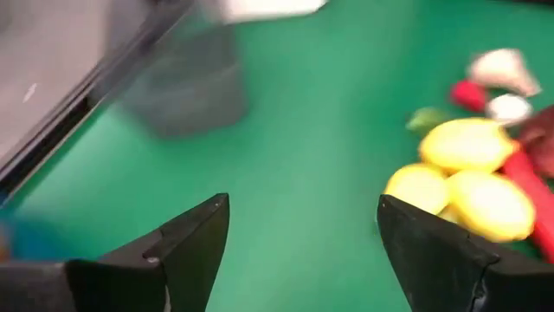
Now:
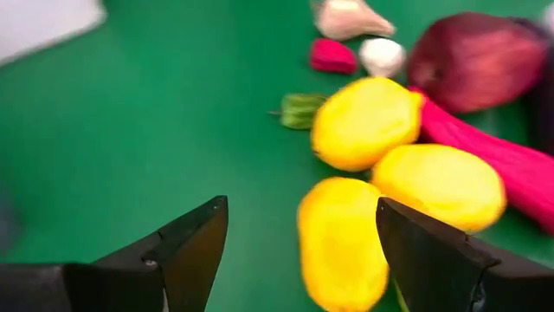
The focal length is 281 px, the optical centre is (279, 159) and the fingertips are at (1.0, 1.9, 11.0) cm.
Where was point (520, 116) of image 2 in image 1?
out of view
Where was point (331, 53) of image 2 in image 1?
[468, 93]
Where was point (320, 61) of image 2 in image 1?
[455, 96]
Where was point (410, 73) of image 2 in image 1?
[524, 129]
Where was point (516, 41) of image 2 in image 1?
out of view
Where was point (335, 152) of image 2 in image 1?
[429, 156]
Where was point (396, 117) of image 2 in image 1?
[484, 152]
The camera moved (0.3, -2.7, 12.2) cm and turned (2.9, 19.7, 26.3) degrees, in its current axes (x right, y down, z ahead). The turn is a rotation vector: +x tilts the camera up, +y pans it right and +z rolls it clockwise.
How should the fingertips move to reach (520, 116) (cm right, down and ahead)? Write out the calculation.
Same point in image 1: out of view, so can't triangulate
Estimated depth ≈ 20.9 cm
Right of the camera ≈ 18.2 cm
Down from the camera ≈ -3.2 cm
Offset = (right, down, depth) - fingertips = (18.2, -3.2, 20.9) - (1.0, 1.9, 11.0) = (17.2, -5.1, 9.9) cm
Would the fingertips close on that exact spot? no
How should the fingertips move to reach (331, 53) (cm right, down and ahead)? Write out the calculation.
Same point in image 1: (468, 93)
Lens distortion: small, but the parallax is too slight for a reliable depth
Estimated depth ≈ 23.3 cm
Right of the camera = (x - centre x) * depth / focal length = (331 - 279) * 23.3 / 281 = 4.3 cm
Down from the camera = (y - centre y) * depth / focal length = (53 - 159) * 23.3 / 281 = -8.8 cm
Offset = (right, down, depth) - fingertips = (4.3, -8.8, 23.3) - (1.0, 1.9, 11.0) = (3.3, -10.7, 12.3) cm
Would the fingertips close on that exact spot? no
